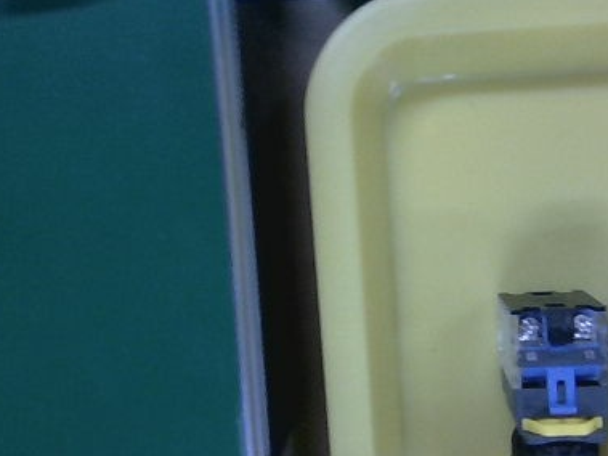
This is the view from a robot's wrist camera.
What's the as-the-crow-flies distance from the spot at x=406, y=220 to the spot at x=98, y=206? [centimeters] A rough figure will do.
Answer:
approx. 11 cm
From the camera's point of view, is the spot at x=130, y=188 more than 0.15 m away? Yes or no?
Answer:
yes
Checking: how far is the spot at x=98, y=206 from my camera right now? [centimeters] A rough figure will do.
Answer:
approx. 20 cm
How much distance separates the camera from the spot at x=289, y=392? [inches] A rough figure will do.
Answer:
approx. 11 in
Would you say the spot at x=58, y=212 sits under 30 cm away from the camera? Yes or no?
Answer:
yes
